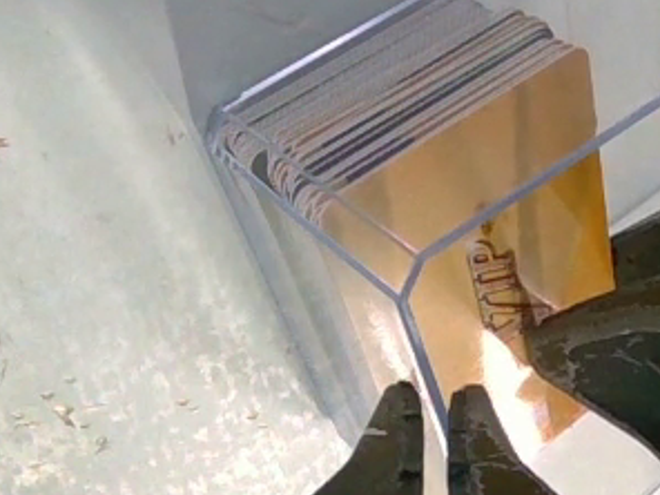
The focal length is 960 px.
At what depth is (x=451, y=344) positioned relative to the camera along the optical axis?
17.0 centimetres

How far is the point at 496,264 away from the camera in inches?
6.57

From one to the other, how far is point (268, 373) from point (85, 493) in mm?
42

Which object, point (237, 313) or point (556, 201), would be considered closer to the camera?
point (556, 201)

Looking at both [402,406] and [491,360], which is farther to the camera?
[491,360]

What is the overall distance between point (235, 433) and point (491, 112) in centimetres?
9.4

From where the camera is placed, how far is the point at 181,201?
0.175m

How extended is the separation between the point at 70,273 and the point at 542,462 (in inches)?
6.48

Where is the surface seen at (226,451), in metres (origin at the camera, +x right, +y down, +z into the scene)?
(-0.021, 0.044, 0.207)

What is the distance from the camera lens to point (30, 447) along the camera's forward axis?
0.180m

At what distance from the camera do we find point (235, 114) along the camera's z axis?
171mm

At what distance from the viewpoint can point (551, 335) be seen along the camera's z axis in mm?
169

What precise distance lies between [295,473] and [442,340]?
7.1 cm

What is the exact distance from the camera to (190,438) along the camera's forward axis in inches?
7.89

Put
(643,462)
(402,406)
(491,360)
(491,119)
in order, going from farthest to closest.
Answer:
1. (643,462)
2. (491,360)
3. (491,119)
4. (402,406)

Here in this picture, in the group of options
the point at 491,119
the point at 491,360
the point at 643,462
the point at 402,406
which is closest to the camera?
the point at 402,406

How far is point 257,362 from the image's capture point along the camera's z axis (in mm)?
201

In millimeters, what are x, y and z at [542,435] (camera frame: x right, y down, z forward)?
(45, 40, 196)

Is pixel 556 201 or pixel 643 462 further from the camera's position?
pixel 643 462

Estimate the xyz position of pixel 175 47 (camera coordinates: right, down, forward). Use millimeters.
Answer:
(-25, -32, 162)

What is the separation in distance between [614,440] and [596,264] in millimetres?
137

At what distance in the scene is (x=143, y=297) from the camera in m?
0.180
